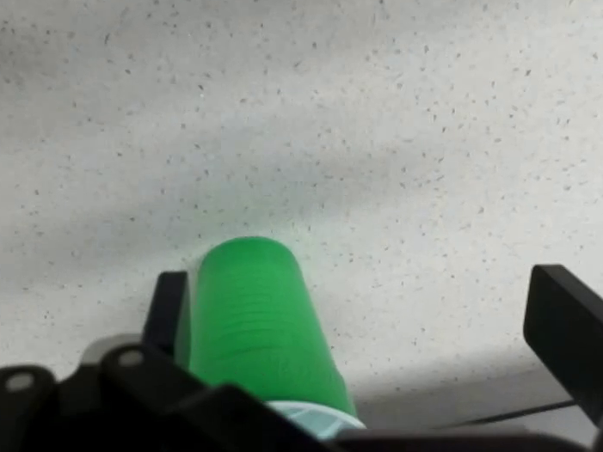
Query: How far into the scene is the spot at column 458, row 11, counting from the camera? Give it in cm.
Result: ~27.6 cm
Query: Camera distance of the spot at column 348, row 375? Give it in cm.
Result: ~43.9 cm
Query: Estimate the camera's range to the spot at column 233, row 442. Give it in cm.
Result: ~8.6 cm
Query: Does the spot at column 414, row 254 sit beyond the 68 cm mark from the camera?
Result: no
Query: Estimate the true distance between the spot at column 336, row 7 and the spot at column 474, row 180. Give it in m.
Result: ~0.124 m
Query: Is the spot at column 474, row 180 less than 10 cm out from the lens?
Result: no
